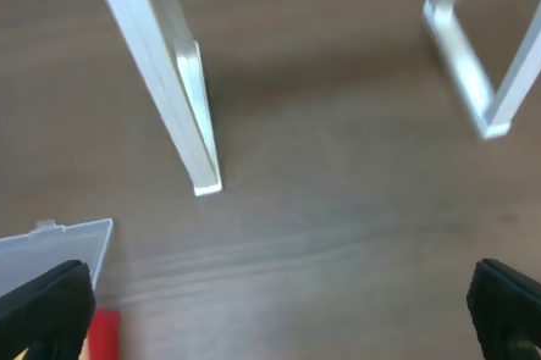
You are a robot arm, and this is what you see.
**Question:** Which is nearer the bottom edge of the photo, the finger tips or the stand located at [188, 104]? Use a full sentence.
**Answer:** The finger tips are closer to the bottom edge than the stand located at [188, 104].

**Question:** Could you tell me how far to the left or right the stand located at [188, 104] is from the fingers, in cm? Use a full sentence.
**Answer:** Lining my fingers up with the stand located at [188, 104] takes a sideways move of 6.9 centimetres to the left.

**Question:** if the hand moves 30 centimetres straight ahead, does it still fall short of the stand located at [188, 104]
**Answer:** no

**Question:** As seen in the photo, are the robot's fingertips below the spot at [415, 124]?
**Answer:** Yes.

